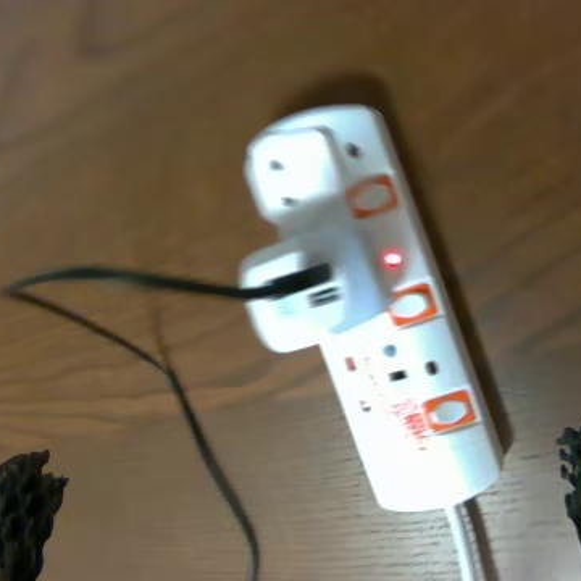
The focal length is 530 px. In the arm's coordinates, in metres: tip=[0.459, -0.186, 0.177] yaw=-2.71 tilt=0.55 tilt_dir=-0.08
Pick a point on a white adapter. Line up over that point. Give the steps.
White adapter: at (323, 170)
Where the gripper would land: (470, 303)
Gap right in the picture ≈ -0.065 m
Gap up in the picture ≈ 0.064 m
Picture right, in the arm's axes = (cos(yaw), sin(yaw)) = (cos(-2.71), sin(-2.71)) = (-0.908, -0.418)
Picture up, in the arm's axes = (-sin(yaw), cos(yaw)) = (0.418, -0.908)
Move = gap right * picture right + gap up * picture up = -0.065 * (-0.908, -0.418) + 0.064 * (0.418, -0.908) = (0.086, -0.031) m
Target = tip + move = (0.459, -0.186) + (0.086, -0.031) = (0.545, -0.217) m
Length of the move = sqrt(0.086^2 + (-0.031)^2) = 0.091 m
Lined up before the move (within 0.02 m)? 0.091 >= 0.02, so no
